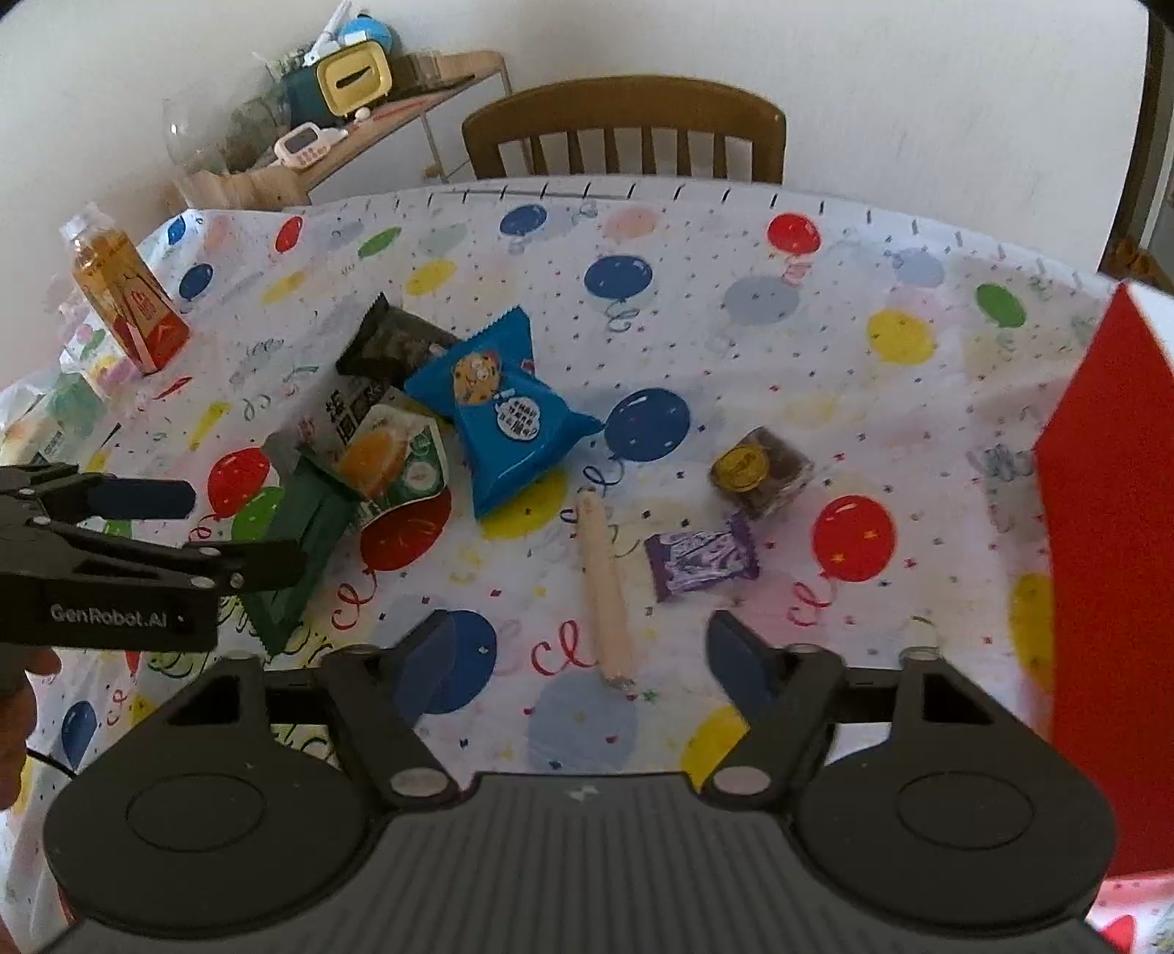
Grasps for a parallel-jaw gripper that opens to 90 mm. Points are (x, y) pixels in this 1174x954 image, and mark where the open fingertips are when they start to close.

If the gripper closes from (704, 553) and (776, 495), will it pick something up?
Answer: No

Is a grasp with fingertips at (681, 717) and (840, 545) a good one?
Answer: No

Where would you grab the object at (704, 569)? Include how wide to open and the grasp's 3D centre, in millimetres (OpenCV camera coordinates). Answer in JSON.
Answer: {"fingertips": [[692, 463], [795, 548]], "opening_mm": 57, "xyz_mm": [64, 5, 212]}

